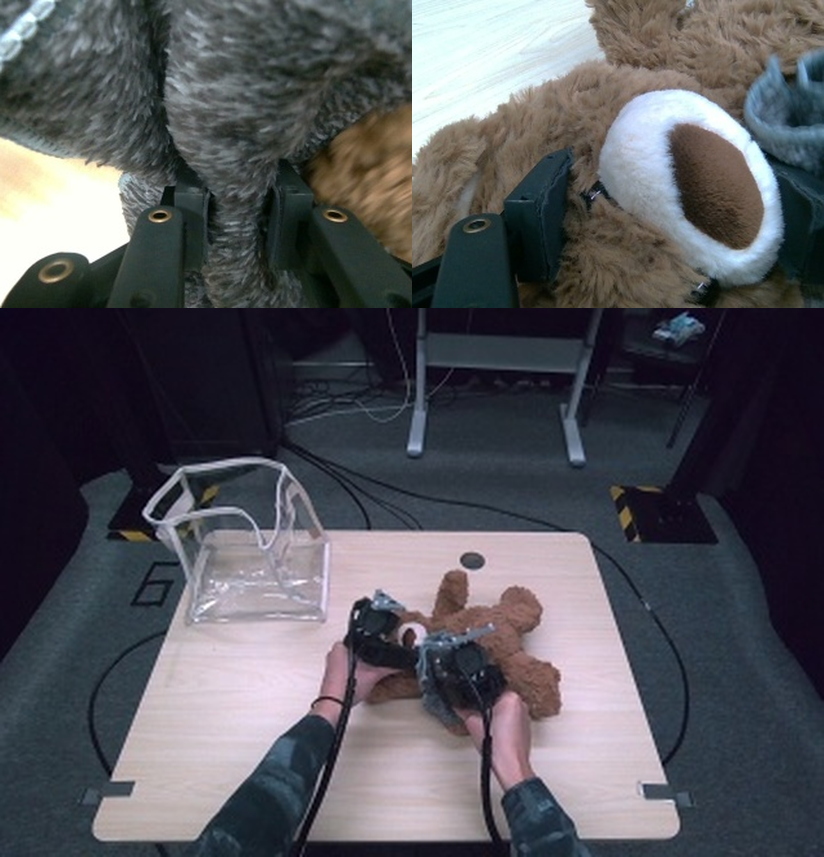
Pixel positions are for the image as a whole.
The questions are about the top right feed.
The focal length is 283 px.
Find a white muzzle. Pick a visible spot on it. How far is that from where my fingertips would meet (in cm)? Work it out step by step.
Where the fingertips would meet: pixel (662, 174), depth ≈ 11.4 cm
White muzzle: pixel (639, 154), depth ≈ 8.1 cm
Forward = object depth − fingertip depth = 8.1 − 11.4 = -3.3 cm
Right of the fingertips ≈ -0.9 cm
Down from the fingertips ≈ -0.8 cm
Straight-line distance = √(forward² + right² + down²) = √((-3.3)² + (-0.9)² + (-0.8)²) = 3.5 cm
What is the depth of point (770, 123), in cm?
9.5
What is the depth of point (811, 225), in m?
0.068
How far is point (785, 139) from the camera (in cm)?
8.6
